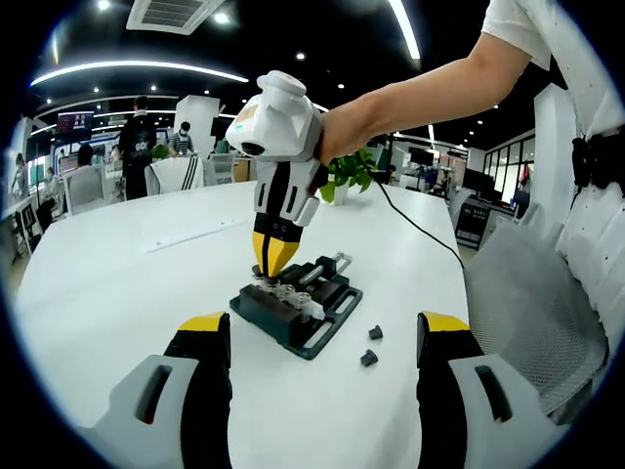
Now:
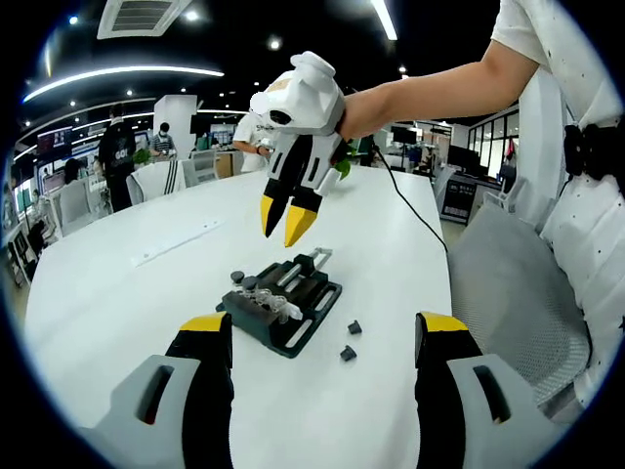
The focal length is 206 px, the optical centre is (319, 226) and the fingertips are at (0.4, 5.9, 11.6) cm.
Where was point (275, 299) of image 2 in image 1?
[298, 296]
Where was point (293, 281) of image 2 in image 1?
[314, 283]
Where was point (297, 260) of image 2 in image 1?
[319, 261]
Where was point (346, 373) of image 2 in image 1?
[366, 377]
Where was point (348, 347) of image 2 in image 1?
[369, 351]
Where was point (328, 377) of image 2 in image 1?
[347, 381]
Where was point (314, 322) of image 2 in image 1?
[334, 325]
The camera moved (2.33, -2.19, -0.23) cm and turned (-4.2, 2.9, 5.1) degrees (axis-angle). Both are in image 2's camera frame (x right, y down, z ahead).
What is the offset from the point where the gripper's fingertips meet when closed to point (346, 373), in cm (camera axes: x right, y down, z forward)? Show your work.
In image 1: (366, 377)
Lens distortion: significant, but it mostly cancels in the depth
Without the rotation = (366, 377) rotated by (4.2, -2.9, -5.1) degrees = (365, 349)
Disparity in y = 349 - 373 = -24 px
Pixels from centre = 349 - 226 = 123 px
Depth = (focal length * move down - pixels from centre * move ahead) / disparity = (206 * (-2.19) - 123 * (-0.23)) / (-24) = (-451.14 - (-28.29)) / (-24) = -422.85 / (-24) = 17.6 cm
Right of the camera ≈ 2.9 cm
Down from the camera ≈ 15.5 cm
From the fingertips = (right, down, depth) - fingertips = (2.9, 15.5, 17.6) - (0.4, 5.9, 11.6) = (2.5, 9.6, 6.0) cm
Is that point where the fingertips would close? no
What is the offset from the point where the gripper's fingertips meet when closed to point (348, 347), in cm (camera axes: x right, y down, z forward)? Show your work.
In image 1: (369, 351)
Lens distortion: significant, but it mostly cancels in the depth
Without the rotation = (369, 351) rotated by (4.2, -2.9, -5.1) degrees = (366, 326)
Disparity in y = 326 - 347 = -21 px
Pixels from centre = 326 - 226 = 100 px
Depth = (focal length * move down - pixels from centre * move ahead) / disparity = (206 * (-2.19) - 100 * (-0.23)) / (-21) = (-451.14 - (-23)) / (-21) = -428.14 / (-21) = 20.4 cm
Right of the camera ≈ 3.3 cm
Down from the camera ≈ 13.7 cm
From the fingertips = (right, down, depth) - fingertips = (3.3, 13.7, 20.4) - (0.4, 5.9, 11.6) = (2.9, 7.8, 8.8) cm
Is that point where the fingertips would close? no
